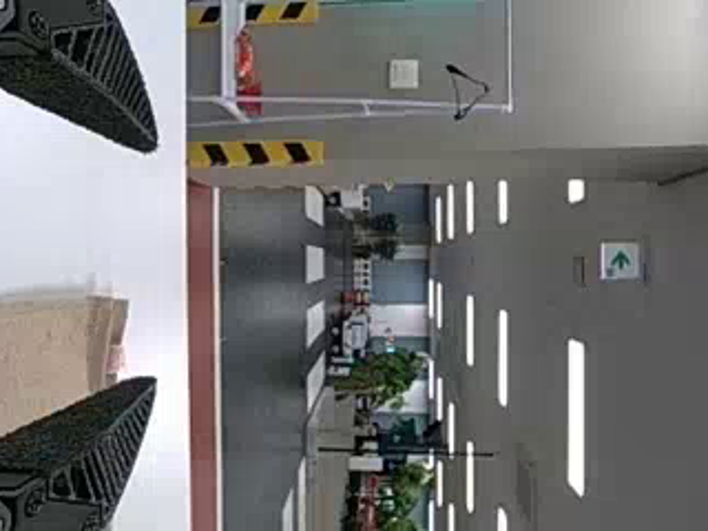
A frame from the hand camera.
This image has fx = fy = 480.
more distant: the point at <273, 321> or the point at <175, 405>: point at <273, 321>
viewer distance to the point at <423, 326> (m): 9.74
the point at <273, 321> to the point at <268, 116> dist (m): 2.91
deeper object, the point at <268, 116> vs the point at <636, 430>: point at <636, 430>
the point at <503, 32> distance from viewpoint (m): 2.06
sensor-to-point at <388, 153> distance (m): 2.11
